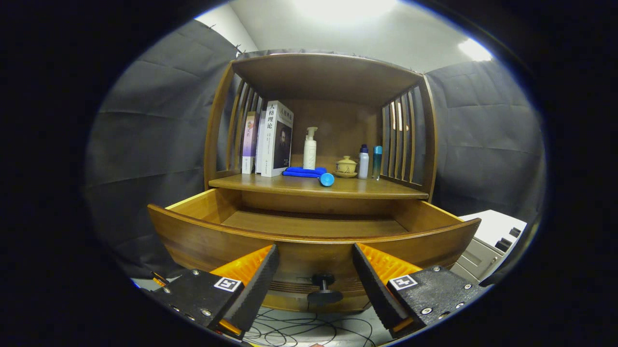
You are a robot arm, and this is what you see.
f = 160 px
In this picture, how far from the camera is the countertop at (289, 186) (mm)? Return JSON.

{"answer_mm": 353}

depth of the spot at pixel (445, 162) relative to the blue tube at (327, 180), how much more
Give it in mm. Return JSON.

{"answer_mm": 497}

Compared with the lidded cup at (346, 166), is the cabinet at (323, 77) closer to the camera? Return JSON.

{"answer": true}

